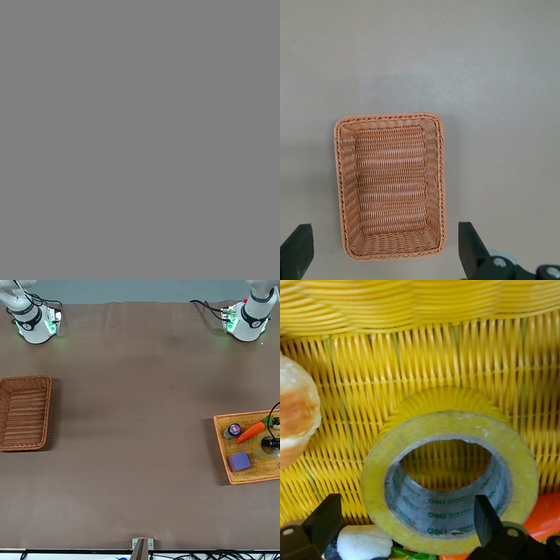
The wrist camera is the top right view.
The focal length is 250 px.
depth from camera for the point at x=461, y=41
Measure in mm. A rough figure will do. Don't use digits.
five hundred ninety-eight millimetres
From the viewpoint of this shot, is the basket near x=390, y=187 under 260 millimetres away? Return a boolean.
false
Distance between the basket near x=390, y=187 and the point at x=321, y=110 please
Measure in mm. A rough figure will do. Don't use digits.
two hundred fifty-seven millimetres
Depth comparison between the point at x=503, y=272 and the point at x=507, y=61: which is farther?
the point at x=507, y=61
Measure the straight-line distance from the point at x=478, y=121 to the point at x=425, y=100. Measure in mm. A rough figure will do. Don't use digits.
one hundred forty-four millimetres
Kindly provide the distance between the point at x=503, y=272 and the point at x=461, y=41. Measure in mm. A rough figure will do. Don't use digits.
five hundred seventy-nine millimetres
